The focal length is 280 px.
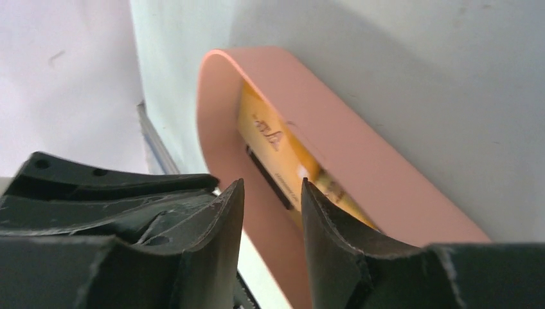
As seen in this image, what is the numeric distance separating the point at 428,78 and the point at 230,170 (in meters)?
0.14

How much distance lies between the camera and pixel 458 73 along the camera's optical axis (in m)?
0.10

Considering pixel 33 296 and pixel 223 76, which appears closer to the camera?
pixel 33 296

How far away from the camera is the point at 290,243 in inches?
7.29

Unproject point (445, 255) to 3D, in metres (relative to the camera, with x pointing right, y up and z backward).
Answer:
(0.020, -0.012, -0.032)

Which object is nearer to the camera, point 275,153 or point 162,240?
point 162,240

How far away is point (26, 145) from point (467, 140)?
0.69 meters

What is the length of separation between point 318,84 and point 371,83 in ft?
0.09

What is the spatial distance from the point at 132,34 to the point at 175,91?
0.772 ft

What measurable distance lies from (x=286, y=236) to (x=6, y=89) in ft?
1.78

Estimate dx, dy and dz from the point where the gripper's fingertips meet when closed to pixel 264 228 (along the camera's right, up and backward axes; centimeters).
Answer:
(-0.5, -3.3, -3.8)

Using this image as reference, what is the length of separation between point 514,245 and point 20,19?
58.8 cm

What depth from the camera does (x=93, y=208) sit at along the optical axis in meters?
0.17

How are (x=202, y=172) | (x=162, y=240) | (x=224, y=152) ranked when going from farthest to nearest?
(x=202, y=172) > (x=224, y=152) > (x=162, y=240)

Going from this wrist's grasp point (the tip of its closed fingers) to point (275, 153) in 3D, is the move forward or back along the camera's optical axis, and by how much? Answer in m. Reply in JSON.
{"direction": "forward", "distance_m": 0.028}

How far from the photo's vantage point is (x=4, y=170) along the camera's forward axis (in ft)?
1.73

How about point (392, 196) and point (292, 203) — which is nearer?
point (392, 196)

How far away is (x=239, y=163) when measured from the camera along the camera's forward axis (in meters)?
0.21

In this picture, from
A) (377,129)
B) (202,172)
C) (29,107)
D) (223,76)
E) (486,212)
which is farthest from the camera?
(29,107)

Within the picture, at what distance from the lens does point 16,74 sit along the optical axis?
1.459 feet

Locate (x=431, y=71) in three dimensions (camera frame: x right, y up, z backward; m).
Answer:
(0.058, 0.031, -0.102)

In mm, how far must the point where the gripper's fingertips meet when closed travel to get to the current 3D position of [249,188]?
53

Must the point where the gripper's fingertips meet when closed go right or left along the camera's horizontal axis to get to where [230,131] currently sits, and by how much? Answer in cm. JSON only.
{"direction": "left", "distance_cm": 3.2}

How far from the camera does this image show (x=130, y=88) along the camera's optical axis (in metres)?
0.57

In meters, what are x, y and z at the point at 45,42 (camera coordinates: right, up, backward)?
(-0.368, 0.179, -0.439)

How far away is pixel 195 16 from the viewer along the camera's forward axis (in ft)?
0.81

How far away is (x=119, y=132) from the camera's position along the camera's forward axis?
61.9cm
